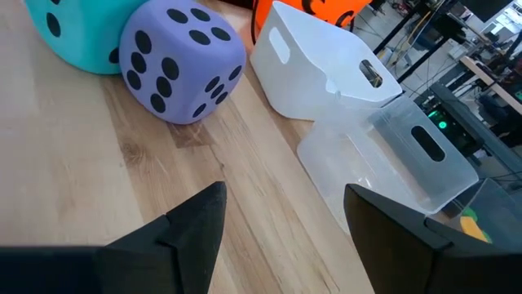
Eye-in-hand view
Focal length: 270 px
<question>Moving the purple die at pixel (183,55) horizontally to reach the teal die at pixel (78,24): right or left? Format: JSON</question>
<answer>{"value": "left"}</answer>
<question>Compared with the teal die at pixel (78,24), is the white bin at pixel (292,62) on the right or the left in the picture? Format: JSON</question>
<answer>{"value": "right"}</answer>
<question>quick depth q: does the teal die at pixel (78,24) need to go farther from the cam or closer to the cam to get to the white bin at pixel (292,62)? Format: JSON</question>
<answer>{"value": "farther"}</answer>
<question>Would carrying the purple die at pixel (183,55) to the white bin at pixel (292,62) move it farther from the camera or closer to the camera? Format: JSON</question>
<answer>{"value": "farther"}</answer>
